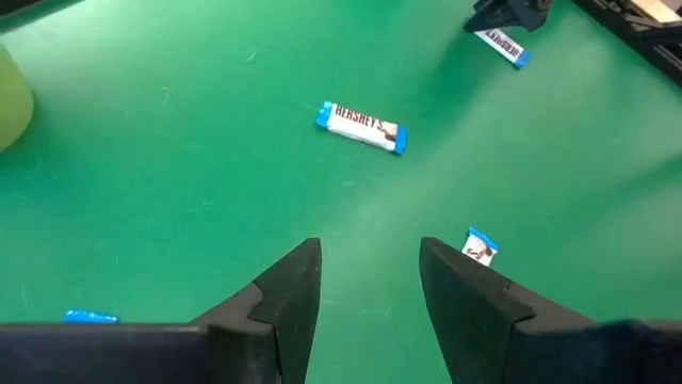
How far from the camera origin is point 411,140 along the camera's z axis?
36.9 centimetres

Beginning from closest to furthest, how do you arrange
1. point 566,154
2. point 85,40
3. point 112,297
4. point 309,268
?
point 309,268, point 112,297, point 85,40, point 566,154

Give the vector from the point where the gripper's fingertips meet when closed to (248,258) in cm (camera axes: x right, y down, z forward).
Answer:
(-8.8, 3.3, 17.5)

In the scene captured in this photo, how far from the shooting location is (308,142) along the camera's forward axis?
1.106 feet

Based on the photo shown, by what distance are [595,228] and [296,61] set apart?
38.2cm

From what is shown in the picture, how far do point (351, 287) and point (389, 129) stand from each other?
0.164 meters

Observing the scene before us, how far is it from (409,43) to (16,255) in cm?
42.7

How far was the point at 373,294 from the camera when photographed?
0.300 meters

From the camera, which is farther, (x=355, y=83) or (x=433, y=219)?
(x=355, y=83)

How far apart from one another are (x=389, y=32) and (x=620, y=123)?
339 mm

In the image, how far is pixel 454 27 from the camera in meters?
0.451

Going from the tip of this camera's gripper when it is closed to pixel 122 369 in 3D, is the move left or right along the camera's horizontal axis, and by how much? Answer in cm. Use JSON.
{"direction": "left", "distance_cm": 3.3}

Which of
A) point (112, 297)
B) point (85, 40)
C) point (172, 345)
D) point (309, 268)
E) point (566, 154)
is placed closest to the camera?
point (172, 345)

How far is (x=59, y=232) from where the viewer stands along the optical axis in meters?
0.258

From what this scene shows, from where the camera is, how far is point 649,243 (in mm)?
399

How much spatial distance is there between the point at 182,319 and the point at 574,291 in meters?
0.371

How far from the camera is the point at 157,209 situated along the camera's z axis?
0.281 meters

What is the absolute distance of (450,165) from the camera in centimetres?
36.9

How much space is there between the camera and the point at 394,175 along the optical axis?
0.348m

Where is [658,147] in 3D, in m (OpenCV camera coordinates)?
(0.428, -0.064, 0.464)

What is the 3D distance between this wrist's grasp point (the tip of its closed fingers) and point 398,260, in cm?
21.4

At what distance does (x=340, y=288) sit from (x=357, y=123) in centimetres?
16.3

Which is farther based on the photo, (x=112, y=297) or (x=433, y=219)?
(x=433, y=219)

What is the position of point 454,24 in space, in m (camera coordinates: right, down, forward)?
(0.147, -0.226, 0.453)

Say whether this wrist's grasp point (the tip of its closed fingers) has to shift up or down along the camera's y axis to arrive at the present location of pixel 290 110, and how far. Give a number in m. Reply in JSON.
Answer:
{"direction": "up", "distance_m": 0.104}

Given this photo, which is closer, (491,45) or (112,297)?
(112,297)

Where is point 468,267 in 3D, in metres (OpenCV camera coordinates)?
(0.030, 0.017, 0.083)
